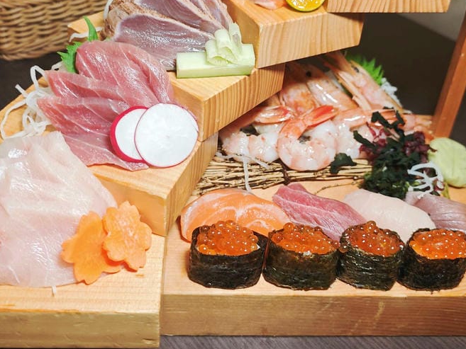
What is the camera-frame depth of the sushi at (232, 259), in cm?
35.9
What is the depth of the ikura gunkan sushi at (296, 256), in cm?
36.3
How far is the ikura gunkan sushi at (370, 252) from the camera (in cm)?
36.7
